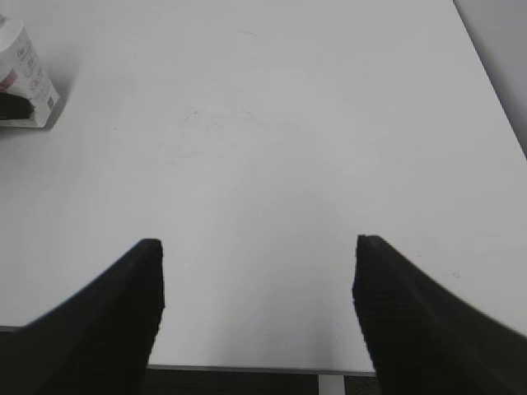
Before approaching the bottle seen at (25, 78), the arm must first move 22 centimetres left and 0 centimetres up.
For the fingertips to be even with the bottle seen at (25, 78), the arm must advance 31 centimetres.
